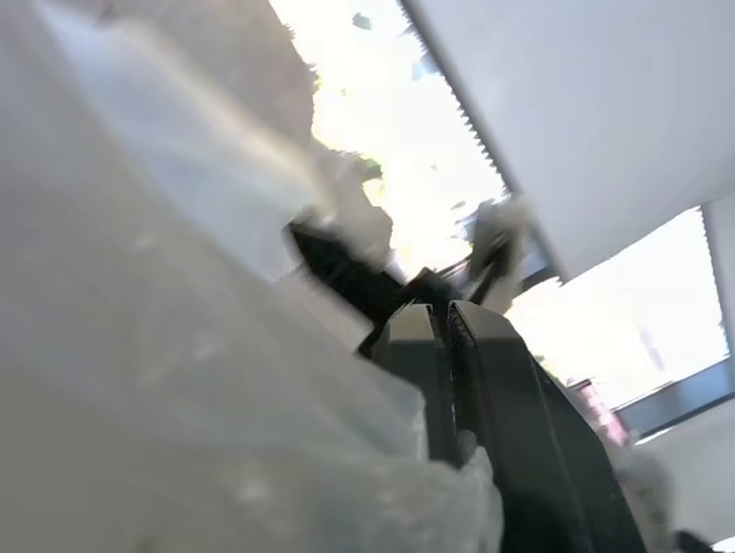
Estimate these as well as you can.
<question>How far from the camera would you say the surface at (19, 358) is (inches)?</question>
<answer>Its depth is about 4.7 in.</answer>
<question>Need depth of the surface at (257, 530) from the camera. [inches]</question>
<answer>I'd estimate 3.1 in.</answer>
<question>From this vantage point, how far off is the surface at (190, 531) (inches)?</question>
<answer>Looks like 3.1 in.</answer>
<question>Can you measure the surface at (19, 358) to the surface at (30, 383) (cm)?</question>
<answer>Close to 0.7 cm.</answer>
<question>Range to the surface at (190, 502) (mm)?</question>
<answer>The surface at (190, 502) sits about 83 mm away.</answer>
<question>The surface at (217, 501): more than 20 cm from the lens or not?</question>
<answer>No.</answer>
